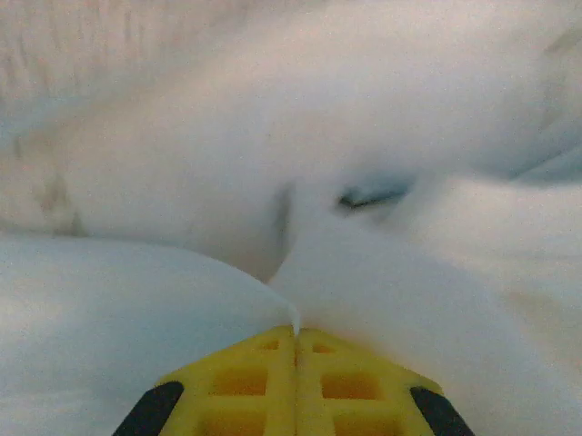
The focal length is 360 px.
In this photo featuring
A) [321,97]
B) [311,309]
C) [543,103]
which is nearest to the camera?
[311,309]

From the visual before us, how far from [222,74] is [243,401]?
0.338 feet

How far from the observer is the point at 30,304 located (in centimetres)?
11.4

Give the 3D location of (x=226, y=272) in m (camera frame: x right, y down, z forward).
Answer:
(-0.021, 0.018, 0.117)

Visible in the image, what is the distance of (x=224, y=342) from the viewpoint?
0.11 m

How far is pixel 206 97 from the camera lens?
0.400 feet

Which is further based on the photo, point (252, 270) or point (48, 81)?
point (252, 270)

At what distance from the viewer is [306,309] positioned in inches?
4.01

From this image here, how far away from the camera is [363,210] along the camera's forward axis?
14.3 cm

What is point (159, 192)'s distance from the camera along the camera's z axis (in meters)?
0.12

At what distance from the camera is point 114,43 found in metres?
0.11

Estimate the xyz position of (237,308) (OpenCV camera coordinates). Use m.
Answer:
(-0.017, 0.029, 0.112)

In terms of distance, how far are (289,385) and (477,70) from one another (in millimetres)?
153

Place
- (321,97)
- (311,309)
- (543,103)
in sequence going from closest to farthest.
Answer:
(311,309) < (321,97) < (543,103)

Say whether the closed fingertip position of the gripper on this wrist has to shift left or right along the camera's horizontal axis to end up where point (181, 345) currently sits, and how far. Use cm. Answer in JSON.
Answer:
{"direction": "left", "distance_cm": 3.8}

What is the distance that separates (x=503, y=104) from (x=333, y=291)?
0.12 m

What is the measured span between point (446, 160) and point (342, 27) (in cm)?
7.2

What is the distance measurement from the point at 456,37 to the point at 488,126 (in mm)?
42

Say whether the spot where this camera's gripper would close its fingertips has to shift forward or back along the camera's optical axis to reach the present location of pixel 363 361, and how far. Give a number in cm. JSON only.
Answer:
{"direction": "back", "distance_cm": 2.2}

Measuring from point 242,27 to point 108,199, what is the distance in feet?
0.24

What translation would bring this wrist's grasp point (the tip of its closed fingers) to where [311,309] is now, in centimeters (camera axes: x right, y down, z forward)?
(0.5, -0.8, 0.9)

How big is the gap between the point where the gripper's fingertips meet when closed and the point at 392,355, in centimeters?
2.6

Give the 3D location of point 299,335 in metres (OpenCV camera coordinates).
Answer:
(0.002, 0.028, 0.084)

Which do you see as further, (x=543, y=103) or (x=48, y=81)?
(x=543, y=103)

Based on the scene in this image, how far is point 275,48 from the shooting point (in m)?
0.12

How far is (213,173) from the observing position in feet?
0.42

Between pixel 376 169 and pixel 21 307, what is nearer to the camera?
pixel 21 307
